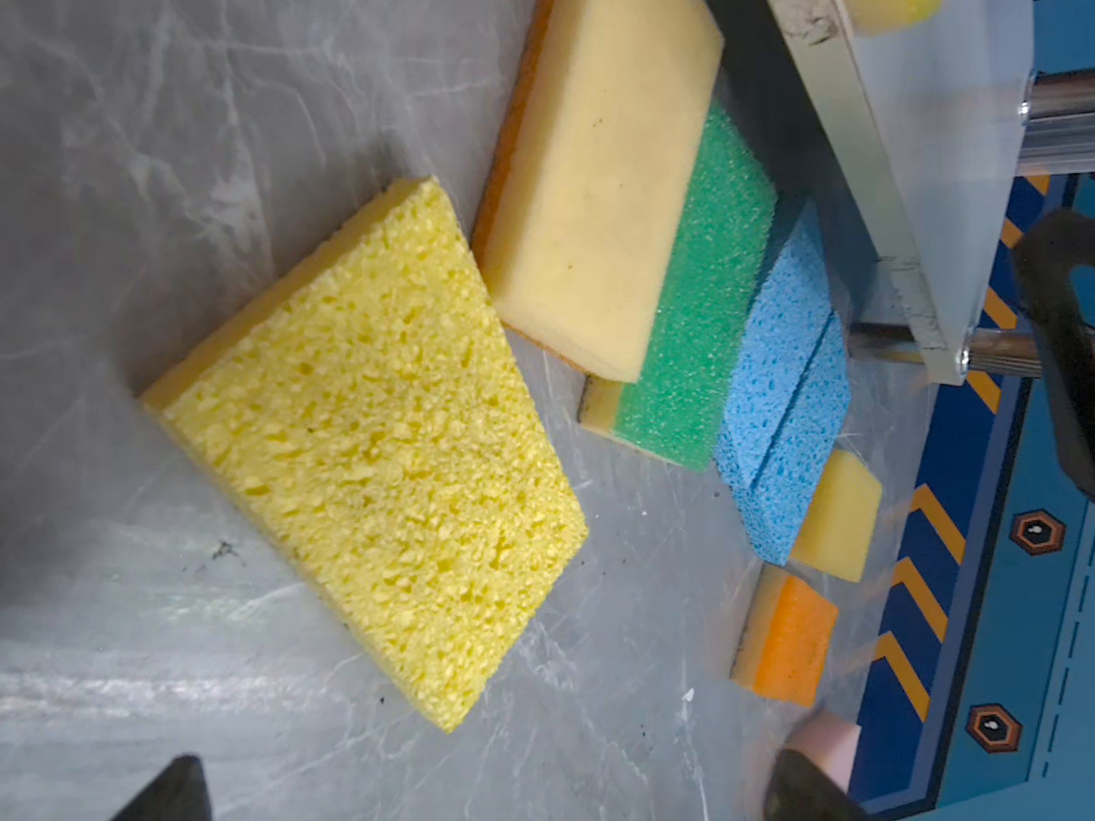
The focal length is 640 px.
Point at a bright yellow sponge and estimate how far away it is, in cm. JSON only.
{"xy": [353, 404], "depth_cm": 14.1}
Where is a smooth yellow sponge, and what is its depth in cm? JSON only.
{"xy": [844, 506], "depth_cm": 41.1}
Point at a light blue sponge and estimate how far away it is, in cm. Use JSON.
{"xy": [788, 396], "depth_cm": 33.5}
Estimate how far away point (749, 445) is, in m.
0.308
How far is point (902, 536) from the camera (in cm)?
67.9
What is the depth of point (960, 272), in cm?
34.5
